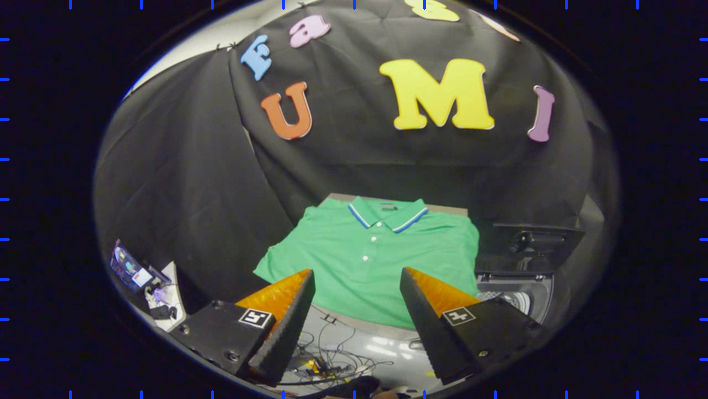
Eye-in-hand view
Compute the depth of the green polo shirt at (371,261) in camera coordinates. 0.287 meters
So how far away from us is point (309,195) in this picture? 0.991 meters
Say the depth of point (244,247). 0.824 meters
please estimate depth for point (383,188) 0.807 meters
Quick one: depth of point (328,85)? 0.521 meters
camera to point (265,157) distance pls 0.865 meters
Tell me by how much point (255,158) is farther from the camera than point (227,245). 0.110 meters
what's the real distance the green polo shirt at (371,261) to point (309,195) 0.781 meters
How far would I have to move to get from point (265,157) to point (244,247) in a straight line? 0.598 meters
